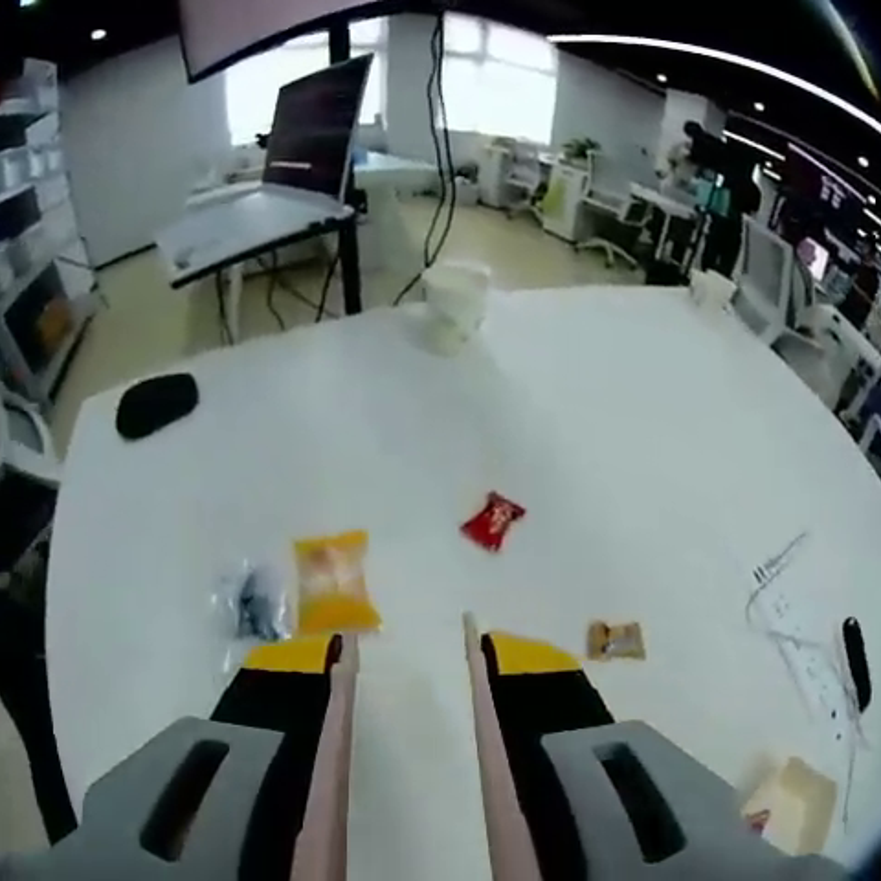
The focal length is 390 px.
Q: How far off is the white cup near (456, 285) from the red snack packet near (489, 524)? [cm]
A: Roughly 24 centimeters.
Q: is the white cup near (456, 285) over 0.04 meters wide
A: Yes
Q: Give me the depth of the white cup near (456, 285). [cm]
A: The depth is 36 centimeters.
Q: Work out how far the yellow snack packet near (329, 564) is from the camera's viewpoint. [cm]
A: I'd say 23 centimeters.
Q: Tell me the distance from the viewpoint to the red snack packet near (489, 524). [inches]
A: Roughly 11 inches.
